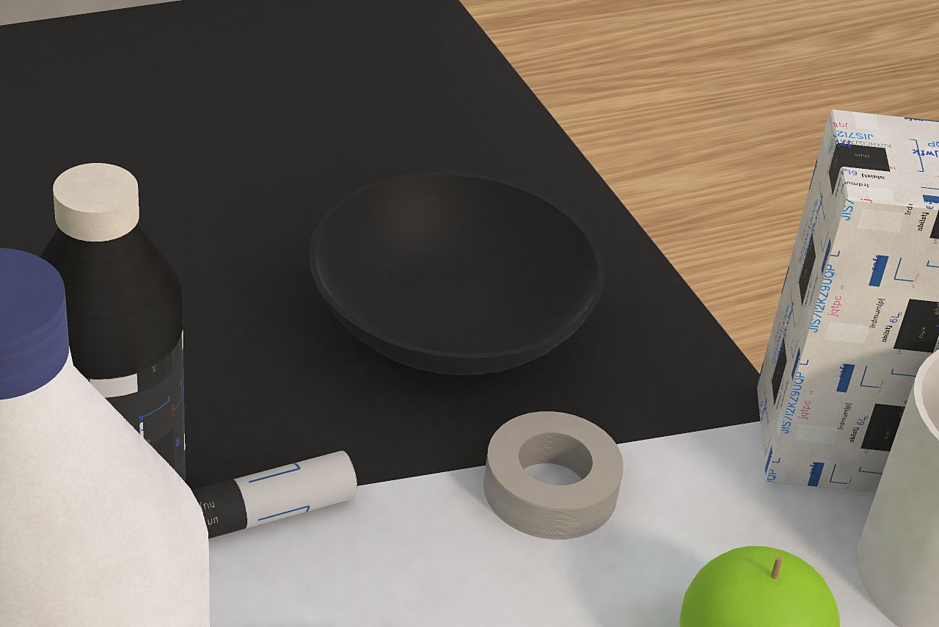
Let me check the distance from the battery @ (276, 493) to pixel (483, 316). Measure in centimeters. Round it.
Answer:
17
Estimate depth: the battery @ (276, 493). Measure in centimeters. Round it.
Answer:
72
What's the depth to pixel (550, 262)? Measure in centimeters. Round it.
Answer:
86
Along the optical axis, what's the offset from pixel (57, 446) to pixel (185, 31)? Measure in centimeters. Round it.
Answer:
65
how much deeper in the frame is pixel (571, 131) than pixel (483, 316)
Measure in centimeters. Round it.
Answer:
128
